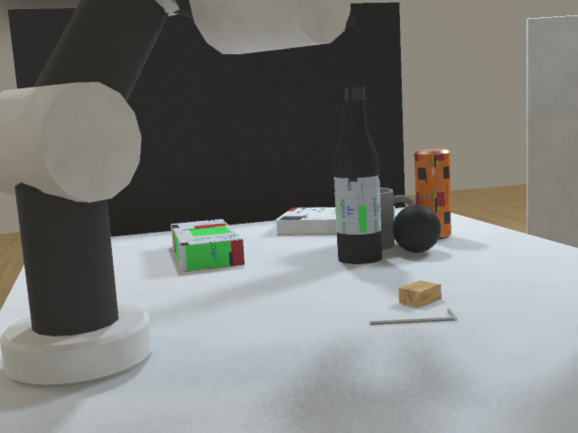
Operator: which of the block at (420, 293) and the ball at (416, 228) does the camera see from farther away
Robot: ball
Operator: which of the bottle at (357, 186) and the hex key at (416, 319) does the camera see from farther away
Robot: bottle
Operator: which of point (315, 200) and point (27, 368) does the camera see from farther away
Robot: point (315, 200)
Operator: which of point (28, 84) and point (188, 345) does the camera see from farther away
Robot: point (28, 84)
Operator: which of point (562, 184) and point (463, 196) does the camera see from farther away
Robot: point (463, 196)
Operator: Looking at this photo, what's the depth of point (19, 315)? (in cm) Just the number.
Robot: 75.5
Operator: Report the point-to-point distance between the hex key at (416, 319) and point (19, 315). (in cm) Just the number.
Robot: 43.4
